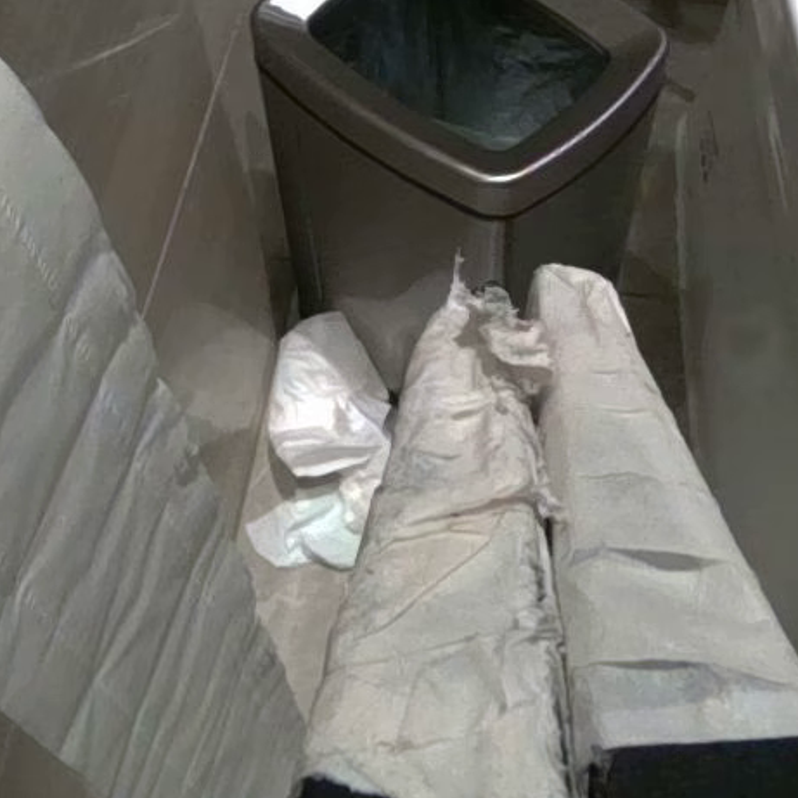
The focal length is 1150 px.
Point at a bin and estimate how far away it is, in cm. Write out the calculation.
Position in the image: (457, 68)
Edges: (285, 207), (646, 19)
Size in pixels = √((646 - 285)² + (207 - 19)²) = 407 px
Physical size ≈ 26.9 cm
Depth = focal length × physical size / size in pixels = 1150 × 26.9 / 407 = 76.0 cm
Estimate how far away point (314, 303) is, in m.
0.909
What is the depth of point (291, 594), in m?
0.837
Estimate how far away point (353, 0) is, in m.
0.742
